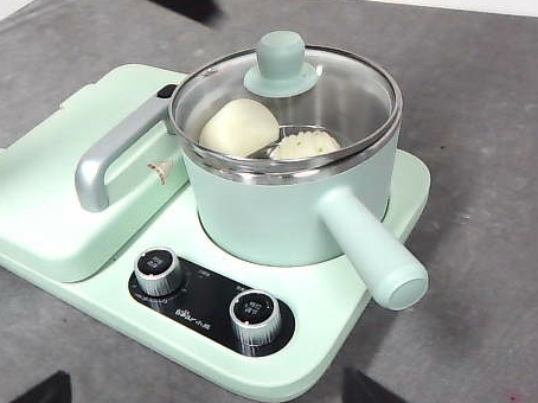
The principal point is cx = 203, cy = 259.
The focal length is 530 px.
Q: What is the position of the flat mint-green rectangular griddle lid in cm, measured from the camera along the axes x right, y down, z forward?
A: (-12.8, -5.3, 44.0)
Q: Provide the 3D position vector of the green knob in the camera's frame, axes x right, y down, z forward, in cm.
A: (4.8, -12.7, 34.4)
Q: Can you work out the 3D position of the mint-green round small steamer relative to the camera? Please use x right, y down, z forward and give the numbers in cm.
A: (6.0, -3.7, 34.5)
